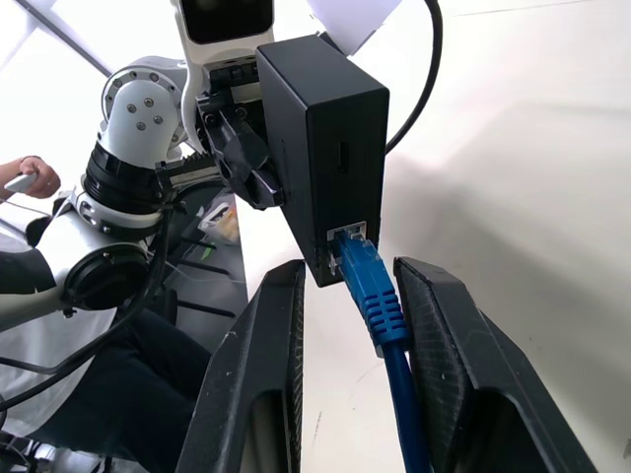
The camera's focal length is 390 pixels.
- camera-to-point at (364, 166) distance: 9.9 cm
- the point at (415, 433) vs the point at (578, 296) farther: the point at (578, 296)
- distance from the point at (415, 433) to the point at (83, 188): 27.5 cm
- distance camera to the point at (214, 53): 17.3 cm
- sensor-to-point at (457, 371) distance: 6.0 cm
- the point at (380, 89) camera range: 8.7 cm
- the point at (83, 188) depth (from camera): 26.9 cm
